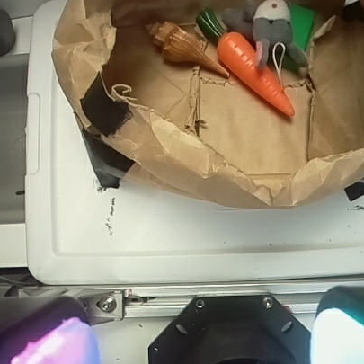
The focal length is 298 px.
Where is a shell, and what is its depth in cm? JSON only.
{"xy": [182, 44], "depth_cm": 26.1}
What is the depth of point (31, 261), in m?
0.295
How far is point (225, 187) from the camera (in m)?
0.161
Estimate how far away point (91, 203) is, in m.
0.293
